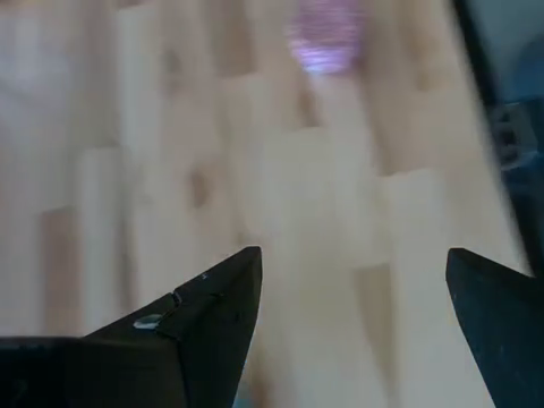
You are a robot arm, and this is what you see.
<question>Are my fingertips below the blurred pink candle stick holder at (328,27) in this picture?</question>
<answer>yes</answer>
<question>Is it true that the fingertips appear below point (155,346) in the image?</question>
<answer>no</answer>
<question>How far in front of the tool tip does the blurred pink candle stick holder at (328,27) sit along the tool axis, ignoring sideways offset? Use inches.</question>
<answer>10.3</answer>
